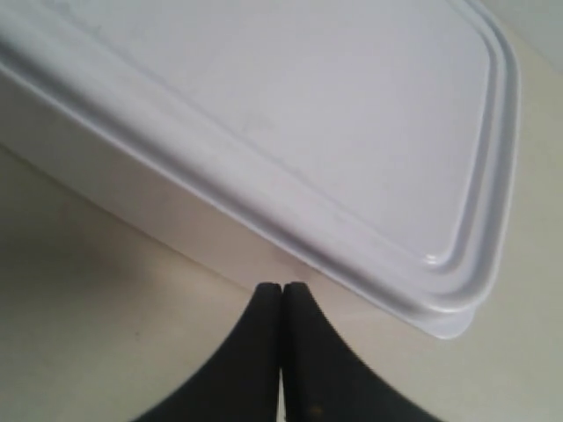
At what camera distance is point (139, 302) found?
140 mm

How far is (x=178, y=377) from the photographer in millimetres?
139

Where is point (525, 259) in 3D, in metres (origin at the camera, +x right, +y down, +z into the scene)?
(0.134, 0.035, 0.238)

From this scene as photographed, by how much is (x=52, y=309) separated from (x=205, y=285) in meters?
0.047

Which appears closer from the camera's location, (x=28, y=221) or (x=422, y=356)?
(x=28, y=221)

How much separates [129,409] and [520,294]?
0.639 feet

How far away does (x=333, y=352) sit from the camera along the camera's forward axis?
0.082 metres

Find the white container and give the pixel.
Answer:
[291,123]

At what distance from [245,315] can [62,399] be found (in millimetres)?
67

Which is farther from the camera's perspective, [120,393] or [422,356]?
[422,356]

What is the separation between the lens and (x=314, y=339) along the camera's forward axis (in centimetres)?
8.6

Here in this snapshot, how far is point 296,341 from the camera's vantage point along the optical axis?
0.282ft

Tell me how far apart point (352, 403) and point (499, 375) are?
0.559 ft

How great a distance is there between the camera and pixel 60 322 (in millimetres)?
128

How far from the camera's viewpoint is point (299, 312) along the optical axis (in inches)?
3.83

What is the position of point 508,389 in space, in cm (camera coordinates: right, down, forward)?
(10.5, 8.9, 20.0)

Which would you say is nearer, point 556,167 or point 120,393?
point 120,393

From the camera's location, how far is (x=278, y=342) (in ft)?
0.299
